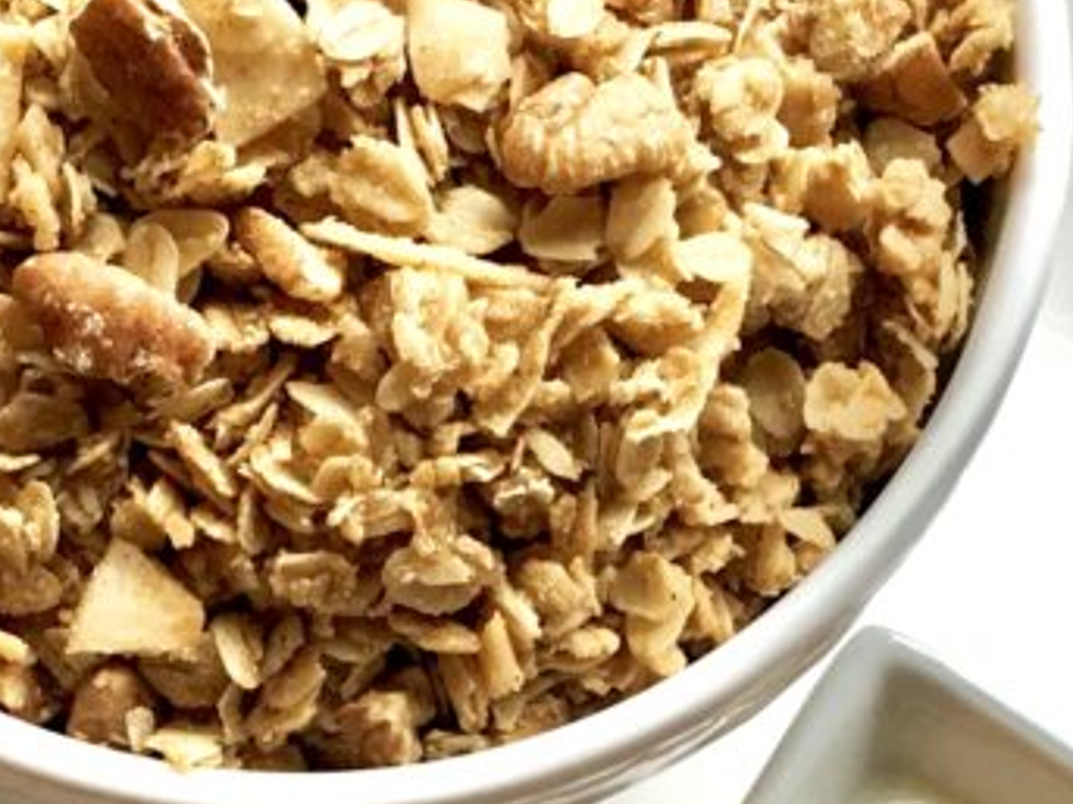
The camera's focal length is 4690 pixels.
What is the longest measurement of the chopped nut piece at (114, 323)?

1.7 cm

